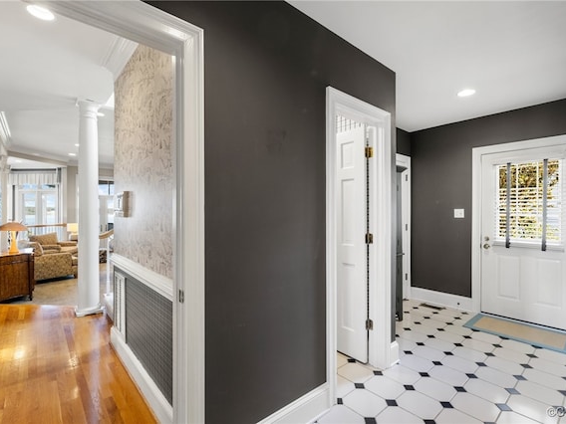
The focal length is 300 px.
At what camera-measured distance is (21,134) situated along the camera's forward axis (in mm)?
5946

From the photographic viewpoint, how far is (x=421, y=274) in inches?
178

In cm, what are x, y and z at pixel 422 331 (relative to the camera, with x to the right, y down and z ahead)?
(158, 136, 335)

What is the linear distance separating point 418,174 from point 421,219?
69cm

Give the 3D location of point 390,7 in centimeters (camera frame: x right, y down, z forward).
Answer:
(67, -127, 184)

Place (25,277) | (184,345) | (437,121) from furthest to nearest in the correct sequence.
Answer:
(25,277) > (437,121) > (184,345)

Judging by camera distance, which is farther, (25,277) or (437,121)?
(25,277)

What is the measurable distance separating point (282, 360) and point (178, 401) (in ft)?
2.03

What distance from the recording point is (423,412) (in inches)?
78.7

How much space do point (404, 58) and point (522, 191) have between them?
8.14 feet

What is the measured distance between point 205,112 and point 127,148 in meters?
1.65

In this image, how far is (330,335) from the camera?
2075 millimetres

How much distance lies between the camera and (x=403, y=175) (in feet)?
14.9

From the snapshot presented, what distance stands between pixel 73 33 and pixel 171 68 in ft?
3.46

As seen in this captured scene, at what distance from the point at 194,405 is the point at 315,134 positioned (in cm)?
168

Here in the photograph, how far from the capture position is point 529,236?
11.7 ft

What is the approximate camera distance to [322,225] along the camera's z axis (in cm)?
205

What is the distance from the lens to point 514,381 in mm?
2340

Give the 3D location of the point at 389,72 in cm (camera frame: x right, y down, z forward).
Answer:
(94, -124, 263)

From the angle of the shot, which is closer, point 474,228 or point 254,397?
point 254,397

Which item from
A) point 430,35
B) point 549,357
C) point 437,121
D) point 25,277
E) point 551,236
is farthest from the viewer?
point 25,277

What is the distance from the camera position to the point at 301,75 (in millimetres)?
1916

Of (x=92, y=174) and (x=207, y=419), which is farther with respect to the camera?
(x=92, y=174)
